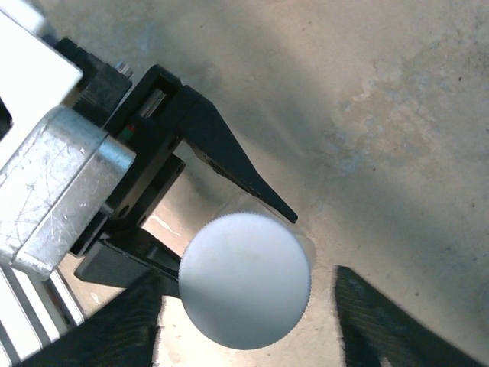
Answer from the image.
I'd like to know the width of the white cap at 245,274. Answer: 4.0 centimetres.
